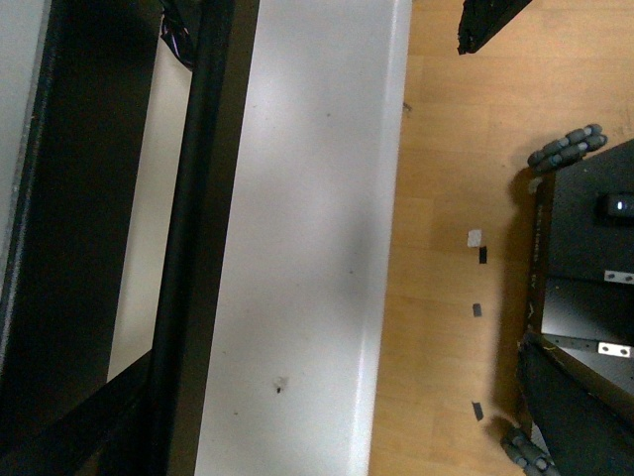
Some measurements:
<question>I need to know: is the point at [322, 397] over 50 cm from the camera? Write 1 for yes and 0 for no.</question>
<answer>0</answer>
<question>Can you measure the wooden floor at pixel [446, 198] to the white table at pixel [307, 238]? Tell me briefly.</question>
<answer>79.0 cm or so.</answer>
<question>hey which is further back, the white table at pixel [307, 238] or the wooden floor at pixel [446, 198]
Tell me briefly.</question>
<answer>It's the wooden floor.</answer>
